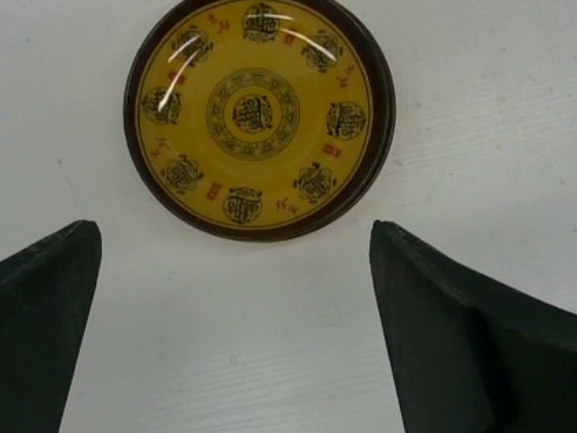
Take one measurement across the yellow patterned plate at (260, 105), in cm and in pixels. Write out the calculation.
Real span ≈ 15.1 cm
Edge pixels: (124, 109), (394, 109)
Span in the image = 394 - 124 = 270 px
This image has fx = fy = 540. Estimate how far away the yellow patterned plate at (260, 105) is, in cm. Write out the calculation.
Distance from the camera = focal length × real span / span in the image = 540 × 15.1 / 270 = 30.2 cm
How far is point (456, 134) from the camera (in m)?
0.341
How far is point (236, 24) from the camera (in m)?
0.309
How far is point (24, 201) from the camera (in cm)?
37.2
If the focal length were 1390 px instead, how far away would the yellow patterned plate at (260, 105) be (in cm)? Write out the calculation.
Distance from the camera = focal length × real span / span in the image = 1390 × 15.1 / 270 = 77.7 cm
